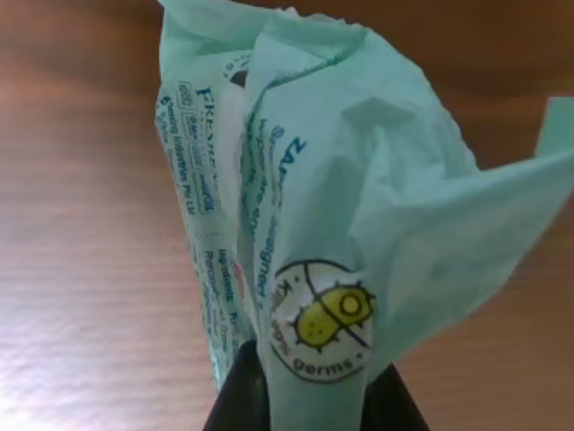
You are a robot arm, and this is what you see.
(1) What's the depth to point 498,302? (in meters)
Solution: Estimated at 0.226 m.
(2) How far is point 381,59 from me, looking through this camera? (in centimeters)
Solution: Roughly 8.1 cm from the viewpoint.
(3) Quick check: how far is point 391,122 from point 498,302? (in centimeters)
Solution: 17.3 cm
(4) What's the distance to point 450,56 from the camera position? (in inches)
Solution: Depth: 7.8 in.
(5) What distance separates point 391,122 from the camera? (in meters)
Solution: Depth: 0.075 m.
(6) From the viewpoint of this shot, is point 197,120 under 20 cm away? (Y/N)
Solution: Y
